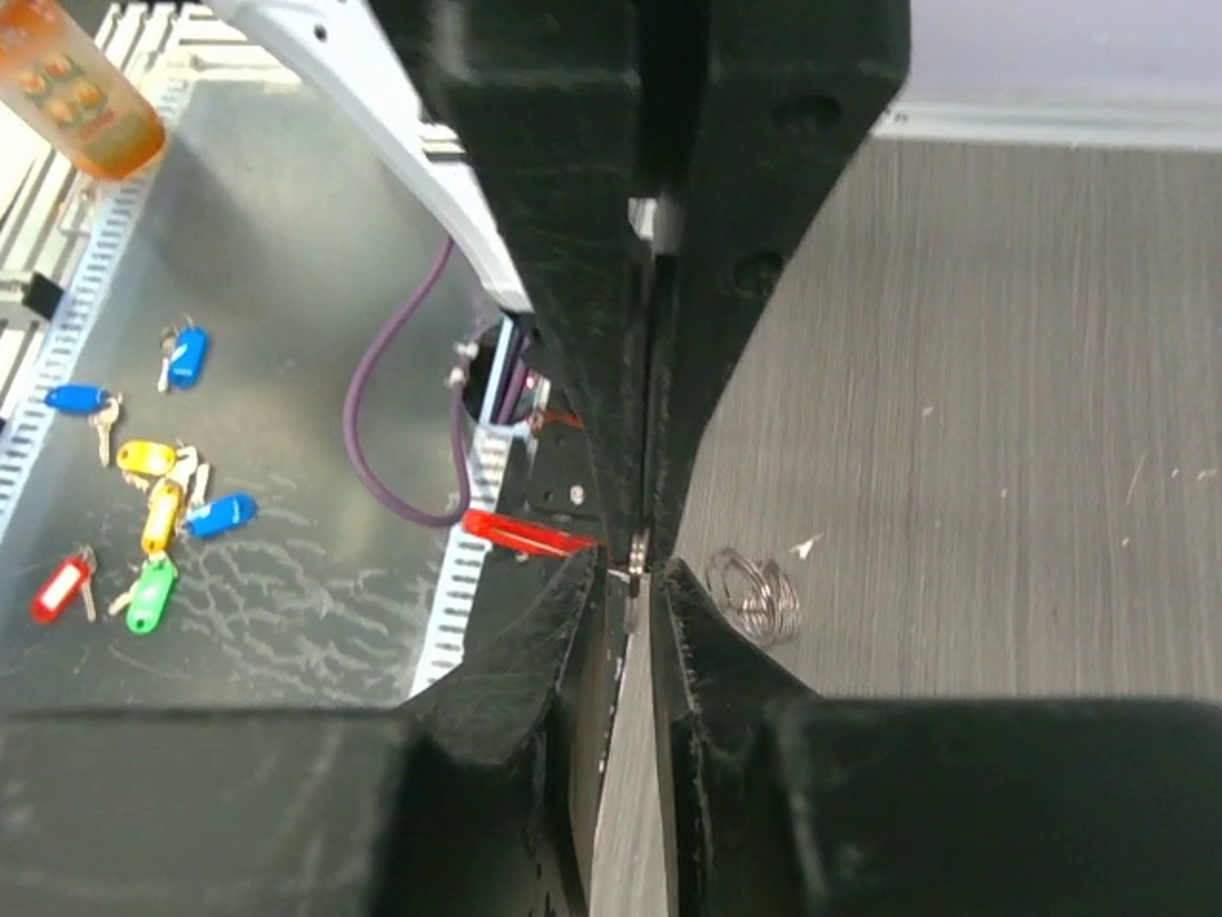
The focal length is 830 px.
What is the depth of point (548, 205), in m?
0.11
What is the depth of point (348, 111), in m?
0.37
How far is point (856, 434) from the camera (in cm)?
53.3
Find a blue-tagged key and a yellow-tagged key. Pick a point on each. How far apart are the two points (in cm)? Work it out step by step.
Blue-tagged key: pixel (222, 514), depth ≈ 56.5 cm
Yellow-tagged key: pixel (167, 497), depth ≈ 57.5 cm
Offset in the image plane ≈ 4.6 cm
Depth offset = 57.5 − 56.5 = 1.0 cm
Total distance = √(offset in the image plane² + depth offset²) = √(4.6² + 1.0²) = 4.7 cm
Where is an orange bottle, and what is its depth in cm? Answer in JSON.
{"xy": [20, 65], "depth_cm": 57.5}
